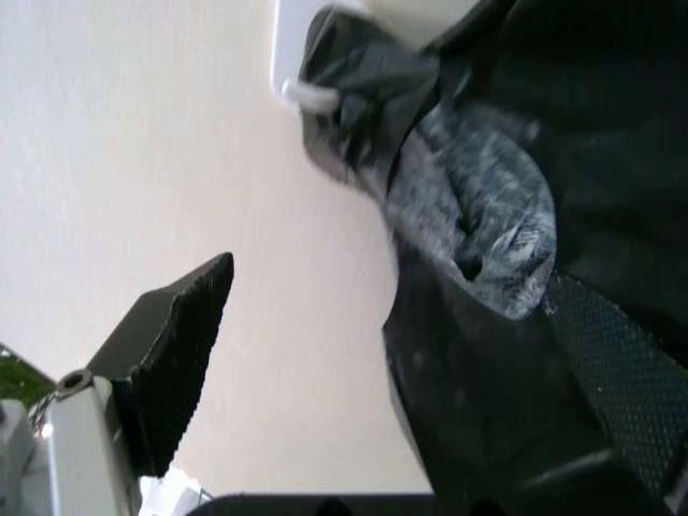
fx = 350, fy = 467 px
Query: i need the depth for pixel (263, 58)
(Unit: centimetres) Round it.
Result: Roughly 19 cm.
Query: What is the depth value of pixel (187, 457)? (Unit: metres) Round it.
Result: 0.52 m, roughly.
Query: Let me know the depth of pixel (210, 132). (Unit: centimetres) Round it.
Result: 23 cm from the camera.
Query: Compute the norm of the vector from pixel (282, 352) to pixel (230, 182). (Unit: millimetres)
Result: 125 mm
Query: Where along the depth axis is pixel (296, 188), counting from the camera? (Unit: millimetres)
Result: Approximately 223 mm.
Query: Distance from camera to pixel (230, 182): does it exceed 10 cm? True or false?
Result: true
